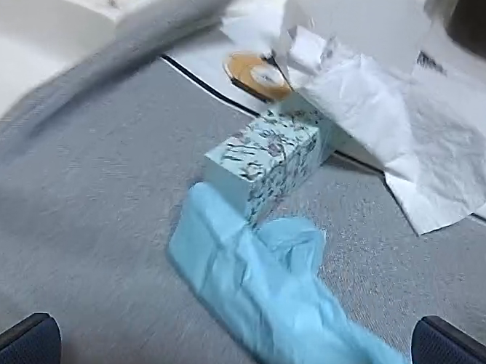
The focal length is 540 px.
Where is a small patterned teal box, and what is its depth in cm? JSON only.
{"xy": [267, 158], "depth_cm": 23.5}
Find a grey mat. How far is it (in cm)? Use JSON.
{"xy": [81, 213], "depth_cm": 23.3}
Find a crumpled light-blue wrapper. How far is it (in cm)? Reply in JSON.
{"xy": [292, 307], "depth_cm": 17.7}
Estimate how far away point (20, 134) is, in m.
0.253
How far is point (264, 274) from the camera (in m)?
0.186
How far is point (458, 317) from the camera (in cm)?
22.5
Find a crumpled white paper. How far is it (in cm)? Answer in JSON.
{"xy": [409, 126], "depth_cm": 24.1}
